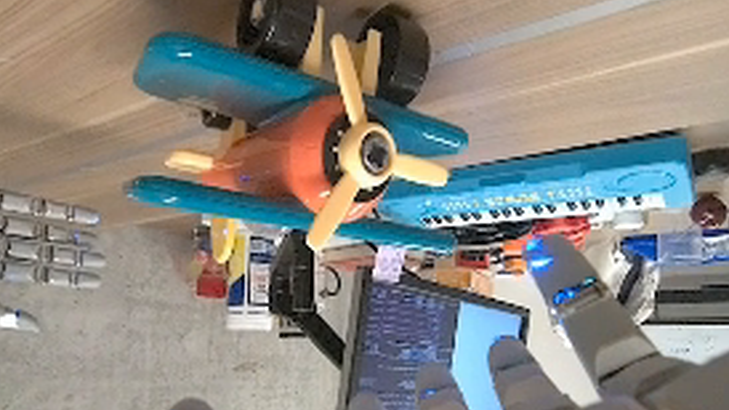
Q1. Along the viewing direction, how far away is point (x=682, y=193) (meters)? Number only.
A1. 0.802

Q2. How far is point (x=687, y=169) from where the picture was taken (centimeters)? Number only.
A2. 73.9

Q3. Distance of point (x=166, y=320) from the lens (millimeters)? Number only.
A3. 1365

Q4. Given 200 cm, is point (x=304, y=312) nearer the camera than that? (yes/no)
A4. Yes.

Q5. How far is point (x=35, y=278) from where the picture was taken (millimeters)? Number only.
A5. 559

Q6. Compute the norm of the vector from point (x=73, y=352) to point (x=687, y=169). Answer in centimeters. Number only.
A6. 111.0

